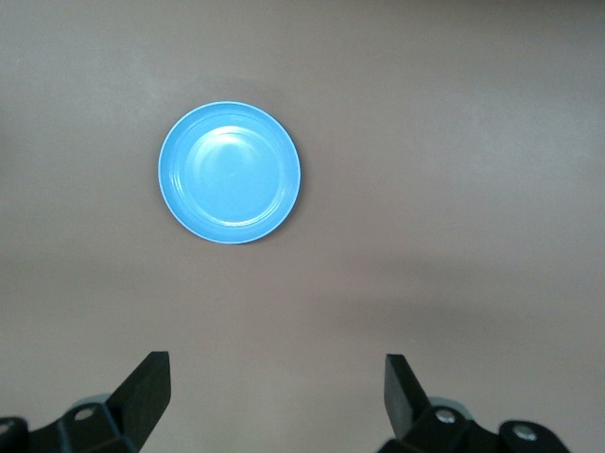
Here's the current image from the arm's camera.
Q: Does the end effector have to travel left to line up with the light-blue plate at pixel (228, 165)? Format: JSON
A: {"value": true}
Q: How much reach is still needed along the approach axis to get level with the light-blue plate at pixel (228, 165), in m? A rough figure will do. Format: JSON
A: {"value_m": 0.38}
